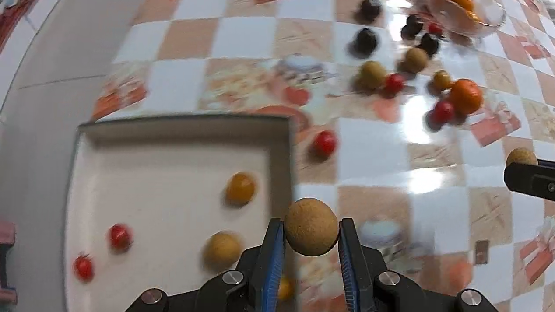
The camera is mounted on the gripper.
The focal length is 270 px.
(1) Would it be a mistake to say the yellow-orange fruit at (240, 187) is farther from the camera than the speckled tan fruit at (311, 227)?
Solution: no
(2) Is it true that the part of the white tray at (169, 138) is anywhere but the left half of the image?
Solution: no
